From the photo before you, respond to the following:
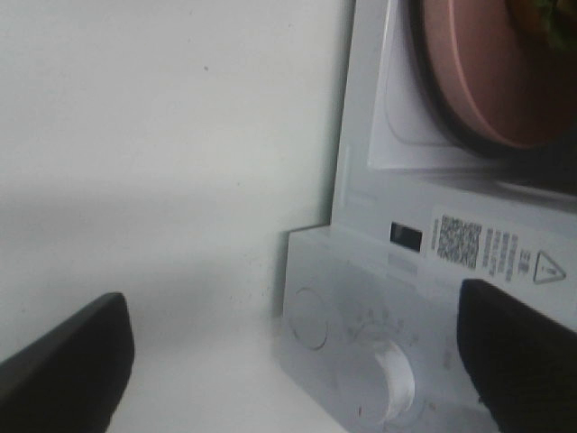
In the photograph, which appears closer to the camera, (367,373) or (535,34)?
(367,373)

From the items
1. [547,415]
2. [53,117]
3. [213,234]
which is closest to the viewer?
[547,415]

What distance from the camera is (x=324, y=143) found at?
284mm

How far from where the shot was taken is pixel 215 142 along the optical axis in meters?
0.243

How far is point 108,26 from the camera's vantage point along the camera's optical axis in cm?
20.2

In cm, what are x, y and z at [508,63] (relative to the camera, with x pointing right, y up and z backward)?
(15.1, 9.4, -31.2)

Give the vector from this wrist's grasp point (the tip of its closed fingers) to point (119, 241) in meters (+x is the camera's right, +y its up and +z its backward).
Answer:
(-0.084, 0.011, -0.103)

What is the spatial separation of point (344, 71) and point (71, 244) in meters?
0.186

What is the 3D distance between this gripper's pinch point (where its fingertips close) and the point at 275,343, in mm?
193

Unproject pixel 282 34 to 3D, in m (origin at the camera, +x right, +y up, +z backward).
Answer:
(-0.003, 0.093, -0.255)

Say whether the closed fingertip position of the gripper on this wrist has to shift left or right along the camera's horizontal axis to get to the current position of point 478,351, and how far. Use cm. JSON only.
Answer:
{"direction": "right", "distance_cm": 4.6}

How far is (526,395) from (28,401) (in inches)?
3.62

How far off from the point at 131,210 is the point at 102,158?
29 mm

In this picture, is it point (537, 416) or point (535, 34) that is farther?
point (535, 34)

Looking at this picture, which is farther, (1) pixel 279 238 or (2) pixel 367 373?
(1) pixel 279 238

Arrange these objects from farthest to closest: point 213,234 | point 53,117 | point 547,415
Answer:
1. point 213,234
2. point 53,117
3. point 547,415

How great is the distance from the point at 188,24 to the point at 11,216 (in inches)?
4.71

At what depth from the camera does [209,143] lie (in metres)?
0.241

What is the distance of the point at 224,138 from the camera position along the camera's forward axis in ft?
0.805

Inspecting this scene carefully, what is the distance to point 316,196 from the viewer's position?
28.9cm

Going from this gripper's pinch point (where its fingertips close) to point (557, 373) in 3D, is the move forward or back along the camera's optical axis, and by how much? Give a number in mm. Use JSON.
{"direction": "back", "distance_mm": 34}

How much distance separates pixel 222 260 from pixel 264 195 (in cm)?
4.5

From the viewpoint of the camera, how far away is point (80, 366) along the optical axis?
93 mm

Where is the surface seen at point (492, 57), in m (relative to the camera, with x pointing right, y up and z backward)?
(0.135, 0.095, -0.302)

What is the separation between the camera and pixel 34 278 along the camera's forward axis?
0.674 feet

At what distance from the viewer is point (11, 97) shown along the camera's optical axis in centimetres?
18.7

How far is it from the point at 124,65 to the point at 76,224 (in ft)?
0.251
